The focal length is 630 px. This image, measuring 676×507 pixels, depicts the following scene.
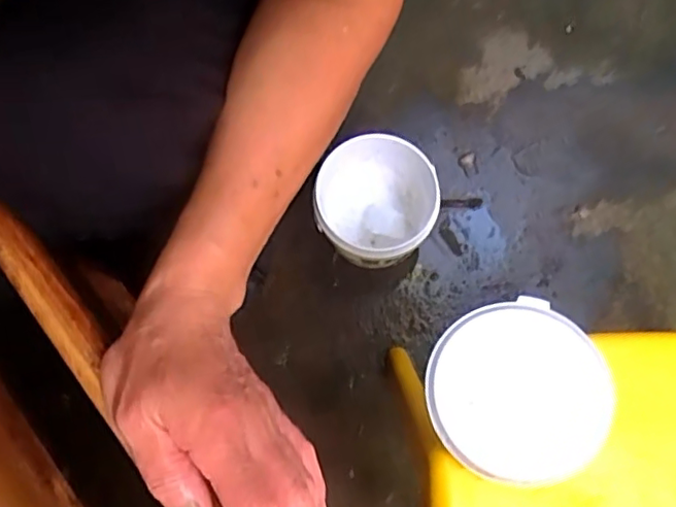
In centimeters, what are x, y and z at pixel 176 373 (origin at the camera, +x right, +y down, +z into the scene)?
(-7.5, 5.6, 29.8)

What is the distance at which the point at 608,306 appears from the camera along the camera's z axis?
0.713 m

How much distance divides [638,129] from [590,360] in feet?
1.409

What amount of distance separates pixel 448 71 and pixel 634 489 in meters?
0.532

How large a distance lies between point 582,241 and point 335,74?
47.6 cm

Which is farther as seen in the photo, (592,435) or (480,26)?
(480,26)

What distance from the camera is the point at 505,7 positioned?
2.631 ft

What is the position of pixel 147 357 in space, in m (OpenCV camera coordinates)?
(-0.091, 0.050, 0.306)

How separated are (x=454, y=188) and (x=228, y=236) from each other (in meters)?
0.458

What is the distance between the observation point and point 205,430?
0.945ft

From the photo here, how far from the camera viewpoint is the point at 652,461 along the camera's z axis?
436 mm

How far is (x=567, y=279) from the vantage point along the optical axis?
716 millimetres

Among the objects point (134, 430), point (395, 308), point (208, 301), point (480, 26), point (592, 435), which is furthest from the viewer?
point (480, 26)

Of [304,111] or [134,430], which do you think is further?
[304,111]

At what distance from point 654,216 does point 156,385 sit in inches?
25.16

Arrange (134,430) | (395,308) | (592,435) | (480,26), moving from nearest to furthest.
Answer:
(134,430) → (592,435) → (395,308) → (480,26)

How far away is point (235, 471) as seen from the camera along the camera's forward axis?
281 mm

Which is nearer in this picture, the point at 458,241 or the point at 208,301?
the point at 208,301

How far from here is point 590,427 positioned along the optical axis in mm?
417

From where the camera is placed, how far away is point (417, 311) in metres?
0.712

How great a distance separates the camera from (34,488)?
1.127 feet

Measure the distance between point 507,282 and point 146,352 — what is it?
0.494m

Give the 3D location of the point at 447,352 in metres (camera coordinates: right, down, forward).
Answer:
(0.078, 0.071, 0.446)
